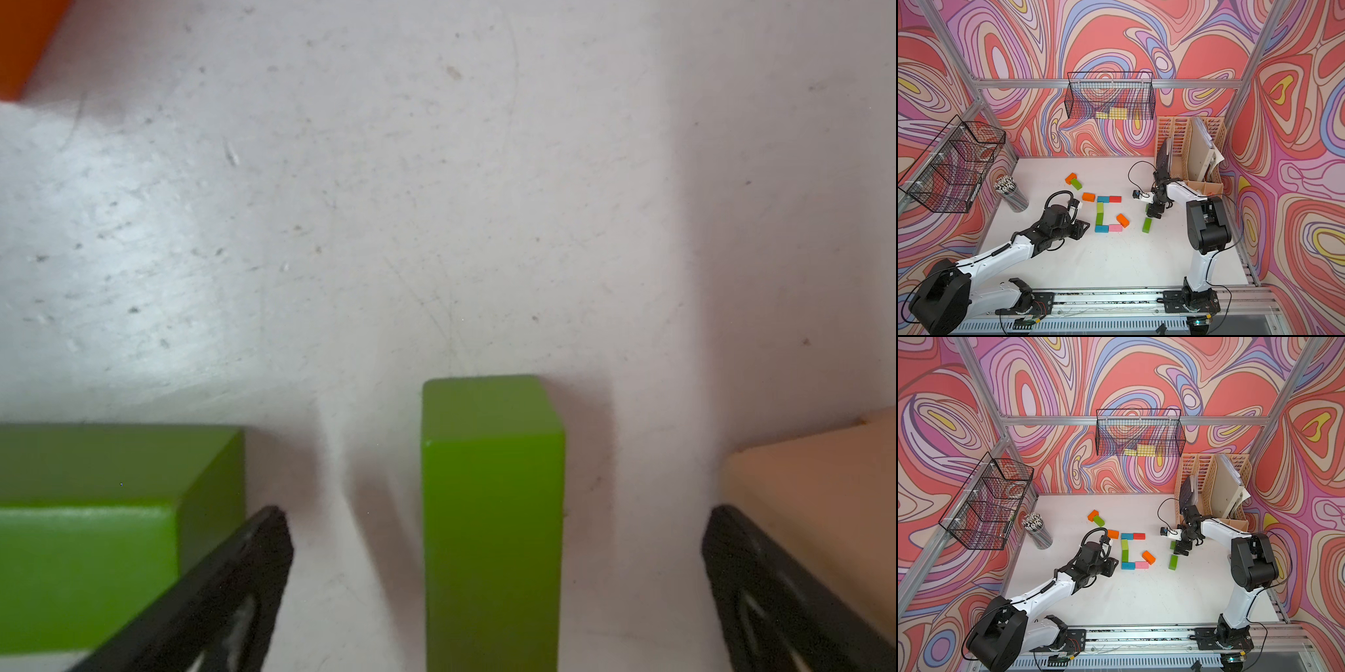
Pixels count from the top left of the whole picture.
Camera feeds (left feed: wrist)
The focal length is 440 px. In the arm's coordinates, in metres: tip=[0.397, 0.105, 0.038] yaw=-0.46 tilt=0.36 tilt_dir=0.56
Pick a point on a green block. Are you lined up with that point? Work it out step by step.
Green block: at (491, 500)
Spot straight below the gripper: (506, 531)
Offset right in the image ≈ -0.003 m
Offset up in the image ≈ 0.008 m
Image right, in the arm's axes = (cos(yaw), sin(yaw)) = (cos(-0.46), sin(-0.46)) = (0.896, -0.444)
Image up, in the arm's axes = (-sin(yaw), cos(yaw)) = (0.444, 0.896)
Move = offset right × image right + offset up × image up = -0.003 × (0.896, -0.444) + 0.008 × (0.444, 0.896) = (0.001, 0.009) m
Target = tip + move = (0.397, 0.105) + (0.001, 0.009) = (0.398, 0.114) m
Length of the move = √(0.001² + 0.009²) = 0.009 m
Lined up (within 0.02 m)? 0.009 < 0.02, so yes
